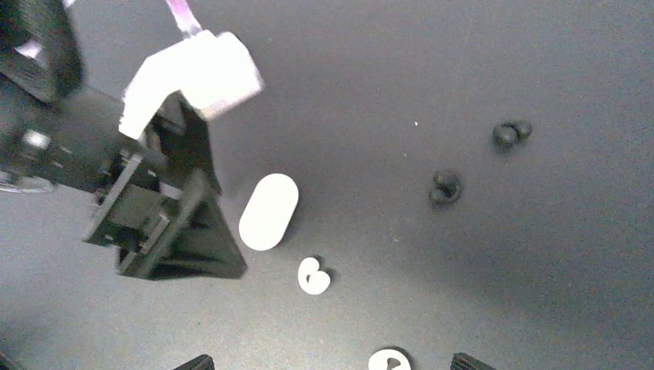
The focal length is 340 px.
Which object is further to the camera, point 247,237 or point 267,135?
point 267,135

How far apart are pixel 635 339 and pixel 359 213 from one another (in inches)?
7.43

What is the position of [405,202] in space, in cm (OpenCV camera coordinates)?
(6.6, 1.3, 27.0)

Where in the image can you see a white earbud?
(390, 361)

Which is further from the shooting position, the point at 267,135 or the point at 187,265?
the point at 267,135

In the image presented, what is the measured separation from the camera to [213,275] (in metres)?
0.21

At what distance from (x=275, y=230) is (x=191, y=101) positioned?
13.6 centimetres

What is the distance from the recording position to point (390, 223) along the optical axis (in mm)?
267

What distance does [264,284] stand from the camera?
0.919 feet

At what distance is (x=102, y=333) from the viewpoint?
310mm

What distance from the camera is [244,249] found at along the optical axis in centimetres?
29.8

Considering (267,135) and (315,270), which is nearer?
(315,270)

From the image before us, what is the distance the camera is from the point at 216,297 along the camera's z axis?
289 mm

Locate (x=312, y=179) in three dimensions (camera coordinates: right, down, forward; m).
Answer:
(-0.010, -0.006, 0.302)

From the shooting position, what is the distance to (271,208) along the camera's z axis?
0.29 metres

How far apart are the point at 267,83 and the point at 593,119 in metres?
0.29

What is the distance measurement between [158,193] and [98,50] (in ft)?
1.48

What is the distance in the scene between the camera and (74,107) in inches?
6.31
